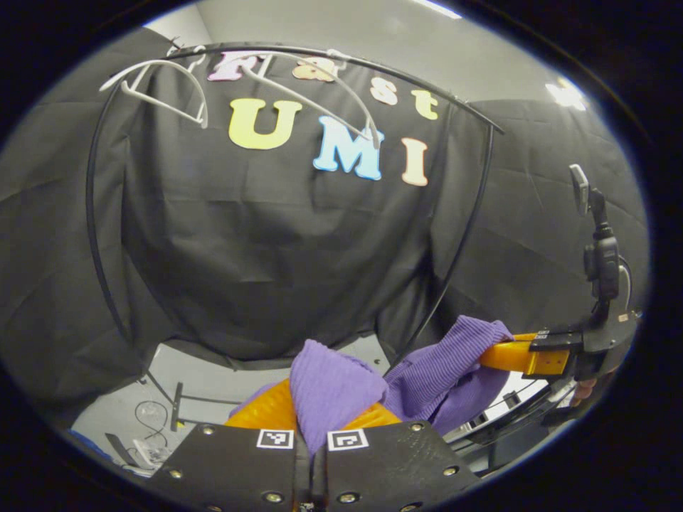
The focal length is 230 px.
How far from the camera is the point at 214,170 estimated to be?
28.83 inches

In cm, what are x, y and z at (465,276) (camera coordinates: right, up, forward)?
(70.6, -12.9, 114.3)

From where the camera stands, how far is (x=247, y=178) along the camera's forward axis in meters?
0.803

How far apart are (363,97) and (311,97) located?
0.940ft

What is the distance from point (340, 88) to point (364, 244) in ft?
3.248

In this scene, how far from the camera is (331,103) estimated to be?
36.45 inches

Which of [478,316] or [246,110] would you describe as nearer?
[246,110]

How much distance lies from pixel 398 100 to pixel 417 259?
1.123 m

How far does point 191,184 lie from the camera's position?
2.307 feet

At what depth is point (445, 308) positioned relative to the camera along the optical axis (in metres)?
1.237

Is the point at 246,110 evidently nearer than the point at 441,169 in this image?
Yes

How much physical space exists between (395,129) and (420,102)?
15.79 inches

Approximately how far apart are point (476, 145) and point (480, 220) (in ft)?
1.741

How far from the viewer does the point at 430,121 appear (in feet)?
3.735

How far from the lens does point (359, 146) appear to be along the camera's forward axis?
99.7 cm

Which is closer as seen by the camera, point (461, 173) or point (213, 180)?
point (213, 180)

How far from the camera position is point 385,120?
1025 mm

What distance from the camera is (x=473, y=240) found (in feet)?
3.643

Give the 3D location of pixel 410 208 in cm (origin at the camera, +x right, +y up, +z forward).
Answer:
(39.4, 30.0, 122.4)

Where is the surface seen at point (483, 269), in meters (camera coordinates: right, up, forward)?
(0.770, -0.075, 1.050)

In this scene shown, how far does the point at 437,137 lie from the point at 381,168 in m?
0.562
